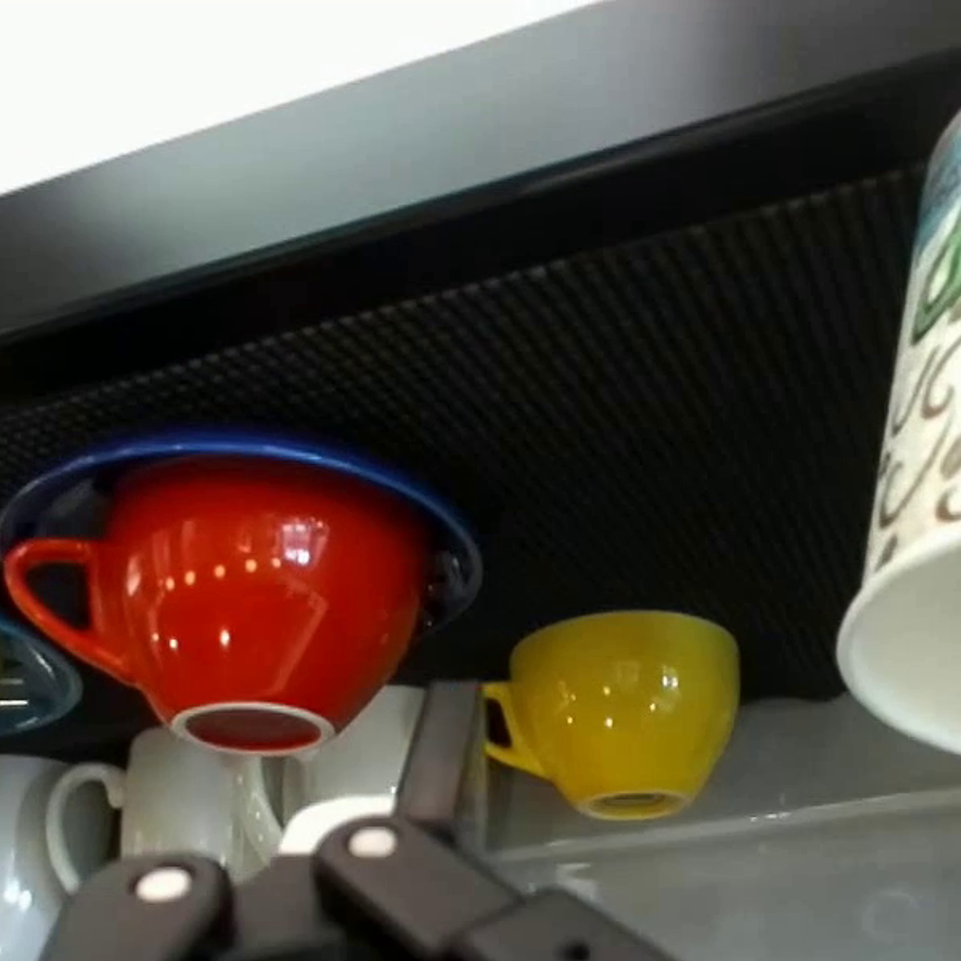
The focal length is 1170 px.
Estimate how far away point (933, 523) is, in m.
0.169
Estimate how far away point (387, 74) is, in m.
0.266
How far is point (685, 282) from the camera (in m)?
0.267
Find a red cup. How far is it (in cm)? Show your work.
Position in the image: (258, 592)
Edges: (125, 494), (381, 688)
Apparent size = sqrt((381 - 125)^2 + (688 - 494)^2) = 321 px
Physical size ≈ 8.5 cm
Distance from the camera = focal length * physical size / apparent size = 1170 * 8.5 / 321 = 31.0 cm
